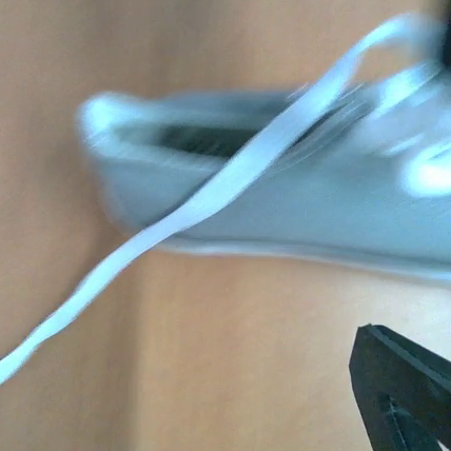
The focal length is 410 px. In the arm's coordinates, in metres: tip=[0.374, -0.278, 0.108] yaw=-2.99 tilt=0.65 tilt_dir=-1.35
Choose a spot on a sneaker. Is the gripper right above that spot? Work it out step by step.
Sneaker: pixel (381, 176)
Going straight down, the gripper lands at: (182, 322)
Offset right in the image ≈ 0.069 m
Offset up in the image ≈ 0.051 m
Image right, in the arm's axes = (cos(yaw), sin(yaw)) = (cos(-2.99), sin(-2.99)) = (-0.989, -0.151)
Image up, in the arm's axes = (-sin(yaw), cos(yaw)) = (0.151, -0.989)
Move = offset right × image right + offset up × image up = 0.069 × (-0.989, -0.151) + 0.051 × (0.151, -0.989) = (-0.061, -0.061) m
New position = tip + move = (0.374, -0.278) + (-0.061, -0.061) = (0.313, -0.339) m
Length of the move = √((-0.061)² + (-0.061)²) = 0.086 m
Lined up (within 0.02 m)? 0.086 ≥ 0.02, so no
